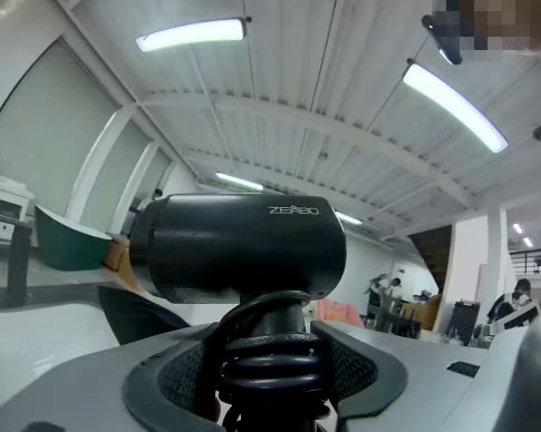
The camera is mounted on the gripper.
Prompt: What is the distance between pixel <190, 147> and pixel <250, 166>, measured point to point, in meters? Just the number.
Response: 1.60

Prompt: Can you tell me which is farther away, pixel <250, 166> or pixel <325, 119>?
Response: pixel <250, 166>

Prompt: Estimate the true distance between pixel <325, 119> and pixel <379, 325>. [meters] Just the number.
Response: 4.08

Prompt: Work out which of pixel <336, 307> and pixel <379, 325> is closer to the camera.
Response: pixel <336, 307>

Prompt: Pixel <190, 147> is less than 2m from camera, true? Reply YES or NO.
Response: NO

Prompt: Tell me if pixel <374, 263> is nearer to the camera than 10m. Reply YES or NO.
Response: YES

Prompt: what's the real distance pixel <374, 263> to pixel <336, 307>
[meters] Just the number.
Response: 3.74

